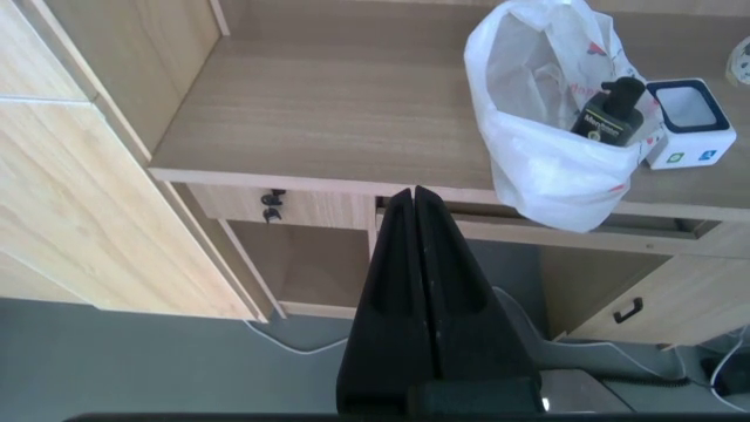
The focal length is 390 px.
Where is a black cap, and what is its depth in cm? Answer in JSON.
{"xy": [626, 89], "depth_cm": 43.2}
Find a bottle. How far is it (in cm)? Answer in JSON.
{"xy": [611, 118], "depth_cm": 45.3}
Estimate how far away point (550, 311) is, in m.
1.13
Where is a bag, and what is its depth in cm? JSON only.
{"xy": [543, 54], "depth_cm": 62.1}
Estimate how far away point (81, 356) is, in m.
1.11
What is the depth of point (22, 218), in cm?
67.5
